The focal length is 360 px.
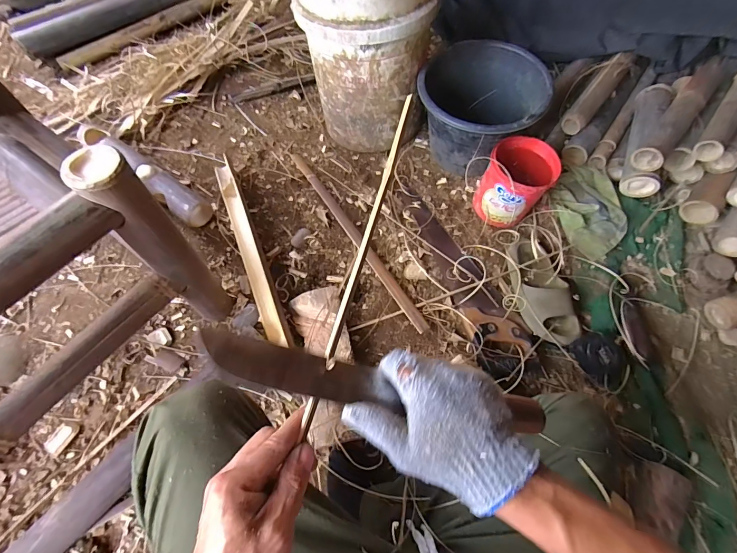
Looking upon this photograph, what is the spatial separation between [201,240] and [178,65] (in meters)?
0.53

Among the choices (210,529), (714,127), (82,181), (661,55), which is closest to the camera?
(210,529)

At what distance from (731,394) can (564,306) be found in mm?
366

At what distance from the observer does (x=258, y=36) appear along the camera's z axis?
107.0 cm

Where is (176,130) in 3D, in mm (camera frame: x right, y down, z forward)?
(-533, -406, 1009)

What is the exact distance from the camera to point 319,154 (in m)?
0.96

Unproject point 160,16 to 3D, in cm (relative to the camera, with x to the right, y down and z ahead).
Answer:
(-64.7, -80.9, 112.8)

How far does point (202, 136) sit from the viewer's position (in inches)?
39.57

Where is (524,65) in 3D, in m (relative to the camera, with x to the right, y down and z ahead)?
(0.357, -0.482, 0.829)

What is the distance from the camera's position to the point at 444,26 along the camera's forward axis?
1129 millimetres

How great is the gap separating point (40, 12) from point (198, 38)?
1.573ft

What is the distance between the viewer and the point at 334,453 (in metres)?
0.62

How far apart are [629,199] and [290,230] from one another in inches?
32.12

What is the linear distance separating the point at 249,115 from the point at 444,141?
569 mm

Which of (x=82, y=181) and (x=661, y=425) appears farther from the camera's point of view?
(x=661, y=425)

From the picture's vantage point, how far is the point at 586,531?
0.865 ft

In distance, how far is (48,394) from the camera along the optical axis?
1.703ft

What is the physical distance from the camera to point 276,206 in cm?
88.9

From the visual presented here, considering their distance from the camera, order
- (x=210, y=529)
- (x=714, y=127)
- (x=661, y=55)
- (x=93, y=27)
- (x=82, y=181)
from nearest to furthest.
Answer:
(x=210, y=529)
(x=82, y=181)
(x=714, y=127)
(x=661, y=55)
(x=93, y=27)

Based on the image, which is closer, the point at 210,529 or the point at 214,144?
the point at 210,529

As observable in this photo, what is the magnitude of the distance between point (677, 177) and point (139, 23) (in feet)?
5.08

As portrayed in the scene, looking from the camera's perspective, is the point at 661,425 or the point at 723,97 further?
the point at 723,97

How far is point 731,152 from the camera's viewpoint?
746mm
